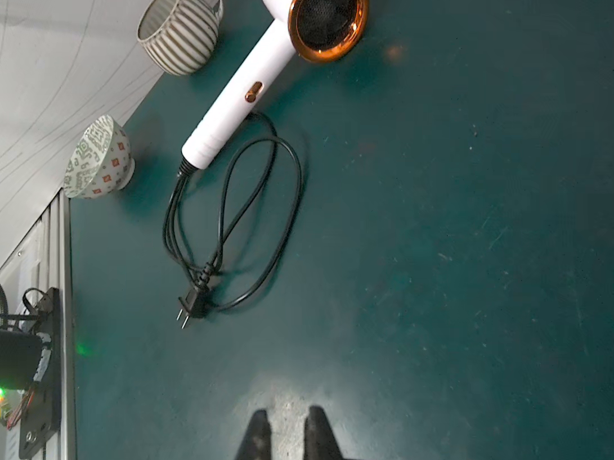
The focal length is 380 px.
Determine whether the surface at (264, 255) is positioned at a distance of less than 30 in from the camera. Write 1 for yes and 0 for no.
1
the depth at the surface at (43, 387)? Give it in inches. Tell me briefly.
Approximately 17.8 in.
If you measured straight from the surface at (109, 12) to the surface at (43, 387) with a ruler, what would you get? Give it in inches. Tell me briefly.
About 19.6 in, straight-line.
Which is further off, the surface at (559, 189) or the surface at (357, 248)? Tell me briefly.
I'd go with the surface at (357, 248).
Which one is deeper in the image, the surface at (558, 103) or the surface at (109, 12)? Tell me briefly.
The surface at (109, 12) is farther.
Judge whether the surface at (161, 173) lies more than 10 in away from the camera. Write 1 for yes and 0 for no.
1
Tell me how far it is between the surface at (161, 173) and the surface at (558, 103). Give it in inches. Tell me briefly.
Best guess: 17.0 in.
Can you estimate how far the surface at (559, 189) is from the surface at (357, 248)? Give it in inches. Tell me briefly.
Looks like 5.0 in.
